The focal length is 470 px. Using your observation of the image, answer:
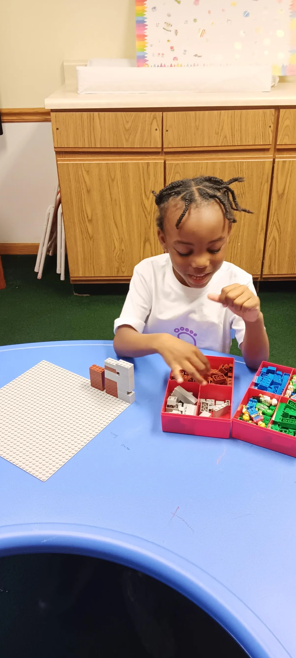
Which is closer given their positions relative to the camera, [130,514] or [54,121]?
[130,514]

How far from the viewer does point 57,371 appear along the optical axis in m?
1.04

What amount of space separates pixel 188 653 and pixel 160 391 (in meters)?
0.63

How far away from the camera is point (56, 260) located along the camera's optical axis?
301 centimetres

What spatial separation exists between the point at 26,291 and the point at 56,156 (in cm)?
83

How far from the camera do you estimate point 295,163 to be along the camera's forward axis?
7.25ft

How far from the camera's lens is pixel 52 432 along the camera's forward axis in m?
0.87

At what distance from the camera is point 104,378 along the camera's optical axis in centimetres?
96

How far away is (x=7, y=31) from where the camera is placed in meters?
2.53

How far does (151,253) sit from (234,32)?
3.71 ft

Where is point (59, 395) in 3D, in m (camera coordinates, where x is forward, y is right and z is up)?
(0.96, -0.18, -0.14)

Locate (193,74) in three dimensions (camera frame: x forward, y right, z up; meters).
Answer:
(2.13, 0.20, 1.15)

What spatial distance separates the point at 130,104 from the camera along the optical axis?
205cm

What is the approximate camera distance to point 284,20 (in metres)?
2.29

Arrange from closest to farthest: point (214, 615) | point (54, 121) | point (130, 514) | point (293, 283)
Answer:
1. point (214, 615)
2. point (130, 514)
3. point (54, 121)
4. point (293, 283)

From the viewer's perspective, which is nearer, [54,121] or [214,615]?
[214,615]

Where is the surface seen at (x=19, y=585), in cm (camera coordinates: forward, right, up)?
(123, -33, -67)

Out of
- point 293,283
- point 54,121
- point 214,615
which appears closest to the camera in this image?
point 214,615

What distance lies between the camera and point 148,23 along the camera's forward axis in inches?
90.5

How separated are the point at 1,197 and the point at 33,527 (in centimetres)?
265

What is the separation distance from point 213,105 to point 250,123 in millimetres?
189

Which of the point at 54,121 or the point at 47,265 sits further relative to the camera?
the point at 47,265

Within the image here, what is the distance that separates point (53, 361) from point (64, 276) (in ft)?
5.87
